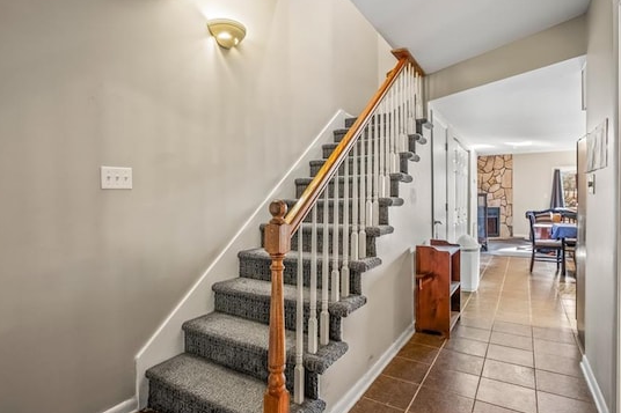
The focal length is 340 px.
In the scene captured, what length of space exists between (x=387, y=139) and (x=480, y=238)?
6.23 metres

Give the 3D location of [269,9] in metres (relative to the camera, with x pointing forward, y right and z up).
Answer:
(2.82, -0.34, 1.66)

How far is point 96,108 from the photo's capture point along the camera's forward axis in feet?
5.69

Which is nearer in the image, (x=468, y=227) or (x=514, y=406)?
(x=514, y=406)

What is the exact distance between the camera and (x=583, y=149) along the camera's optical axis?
2.40m

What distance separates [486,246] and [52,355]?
788 cm

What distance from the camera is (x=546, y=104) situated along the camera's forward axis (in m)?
3.63

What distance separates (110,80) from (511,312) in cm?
395

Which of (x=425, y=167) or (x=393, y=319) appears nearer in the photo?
(x=393, y=319)

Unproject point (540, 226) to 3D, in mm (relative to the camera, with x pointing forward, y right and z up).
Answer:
(6317, 4412, -377)

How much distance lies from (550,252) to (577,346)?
4448 mm

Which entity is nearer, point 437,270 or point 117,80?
point 117,80

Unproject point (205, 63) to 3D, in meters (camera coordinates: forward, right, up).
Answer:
(2.29, -0.71, 0.98)

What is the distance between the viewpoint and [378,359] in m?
2.30

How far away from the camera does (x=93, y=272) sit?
174 centimetres

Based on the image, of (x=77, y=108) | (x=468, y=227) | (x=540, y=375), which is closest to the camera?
(x=77, y=108)

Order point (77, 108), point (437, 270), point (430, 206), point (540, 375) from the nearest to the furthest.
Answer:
point (77, 108) → point (540, 375) → point (437, 270) → point (430, 206)

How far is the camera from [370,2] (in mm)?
2202

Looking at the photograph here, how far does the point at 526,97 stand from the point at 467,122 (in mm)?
1034

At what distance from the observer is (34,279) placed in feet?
5.05

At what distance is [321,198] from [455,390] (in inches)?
64.3

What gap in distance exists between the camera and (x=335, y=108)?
3.81m

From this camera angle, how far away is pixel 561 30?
2446mm
